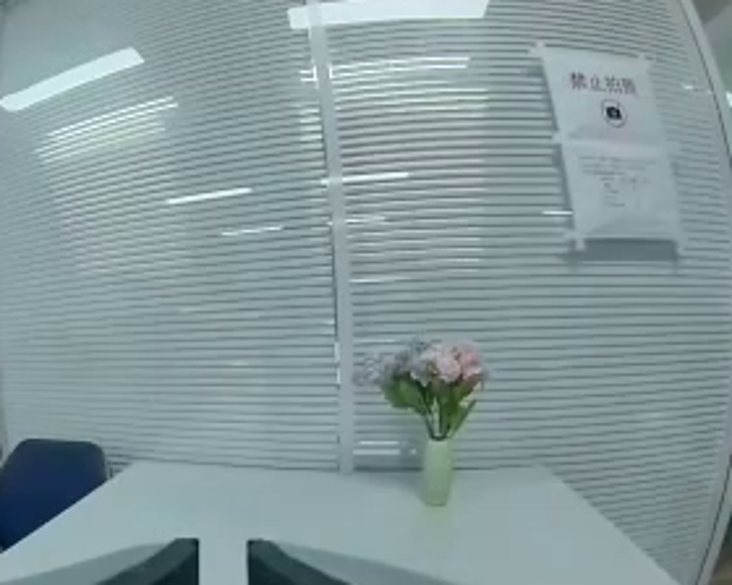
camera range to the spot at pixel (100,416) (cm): 84.0
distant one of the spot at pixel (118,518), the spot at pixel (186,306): spot at pixel (186,306)
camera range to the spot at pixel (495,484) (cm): 79.0
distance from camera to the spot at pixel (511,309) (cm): 91.0
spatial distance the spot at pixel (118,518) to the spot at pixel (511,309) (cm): 91.3
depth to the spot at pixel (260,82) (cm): 91.5
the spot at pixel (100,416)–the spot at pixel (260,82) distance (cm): 96.2
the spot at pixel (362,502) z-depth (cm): 70.9
